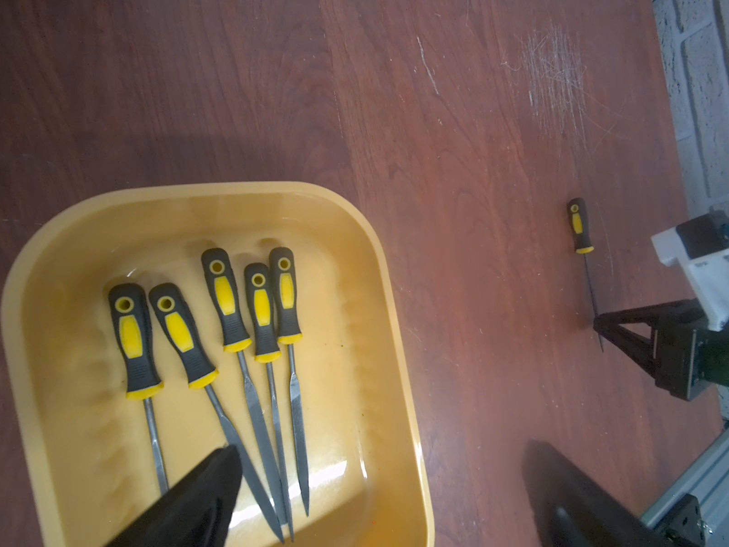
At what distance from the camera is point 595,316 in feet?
1.171

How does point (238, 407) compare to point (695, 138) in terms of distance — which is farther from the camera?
point (695, 138)

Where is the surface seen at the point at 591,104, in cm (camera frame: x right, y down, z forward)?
(31.0, -21.5, 40.3)

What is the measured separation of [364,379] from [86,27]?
0.276 meters

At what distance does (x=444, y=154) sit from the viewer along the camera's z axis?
0.979ft

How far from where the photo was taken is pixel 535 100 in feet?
1.172

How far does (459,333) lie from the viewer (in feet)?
0.931

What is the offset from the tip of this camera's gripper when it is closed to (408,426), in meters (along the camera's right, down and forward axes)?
(0.021, 0.036, 0.093)

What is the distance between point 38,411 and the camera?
0.424 ft

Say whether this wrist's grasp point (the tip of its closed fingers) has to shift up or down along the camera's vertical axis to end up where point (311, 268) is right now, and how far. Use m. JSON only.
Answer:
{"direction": "up", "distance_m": 0.056}

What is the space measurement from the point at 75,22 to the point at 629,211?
1.956 feet

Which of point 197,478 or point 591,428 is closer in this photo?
point 197,478

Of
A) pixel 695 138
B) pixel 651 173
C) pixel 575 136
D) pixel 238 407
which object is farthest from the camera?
pixel 695 138

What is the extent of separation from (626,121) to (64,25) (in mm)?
619

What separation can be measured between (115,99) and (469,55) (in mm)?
314

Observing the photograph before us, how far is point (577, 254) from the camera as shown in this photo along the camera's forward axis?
360mm

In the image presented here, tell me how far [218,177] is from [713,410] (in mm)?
770

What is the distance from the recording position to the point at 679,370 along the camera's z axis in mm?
244

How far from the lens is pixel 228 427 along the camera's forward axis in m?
0.205

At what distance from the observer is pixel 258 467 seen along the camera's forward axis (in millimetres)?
210

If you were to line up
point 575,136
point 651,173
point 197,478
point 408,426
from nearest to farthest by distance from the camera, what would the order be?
point 197,478, point 408,426, point 575,136, point 651,173

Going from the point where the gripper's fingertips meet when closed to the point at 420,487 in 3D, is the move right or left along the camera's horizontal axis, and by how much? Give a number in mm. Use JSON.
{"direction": "right", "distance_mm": 29}

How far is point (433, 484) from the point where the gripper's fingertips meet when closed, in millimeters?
211

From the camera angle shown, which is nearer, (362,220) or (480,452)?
(362,220)

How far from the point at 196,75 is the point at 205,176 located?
0.066m

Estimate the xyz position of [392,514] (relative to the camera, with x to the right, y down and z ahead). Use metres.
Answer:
(0.020, 0.156, 0.206)

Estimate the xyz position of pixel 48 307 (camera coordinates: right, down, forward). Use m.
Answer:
(-0.138, 0.014, 0.144)
